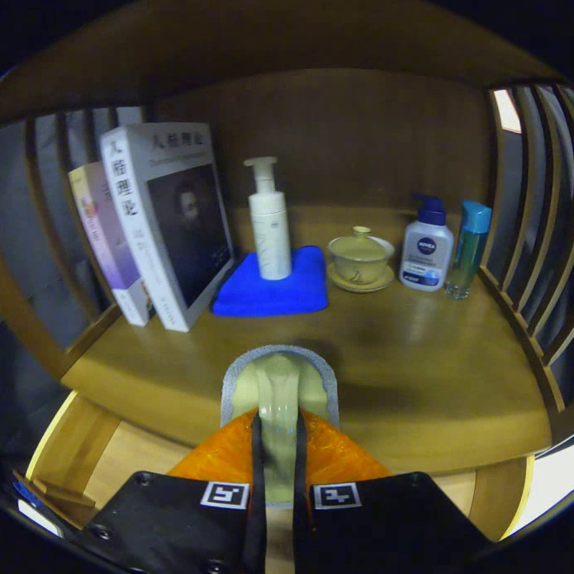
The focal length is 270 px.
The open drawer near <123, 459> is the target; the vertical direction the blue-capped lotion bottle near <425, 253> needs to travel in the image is down.
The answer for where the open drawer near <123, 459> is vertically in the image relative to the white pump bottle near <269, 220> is down.
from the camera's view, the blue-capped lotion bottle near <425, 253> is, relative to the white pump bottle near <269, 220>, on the right.
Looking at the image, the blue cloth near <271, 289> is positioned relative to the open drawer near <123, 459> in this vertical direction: up.
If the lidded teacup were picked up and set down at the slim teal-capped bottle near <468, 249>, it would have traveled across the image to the right.
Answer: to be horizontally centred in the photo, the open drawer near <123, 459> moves right.
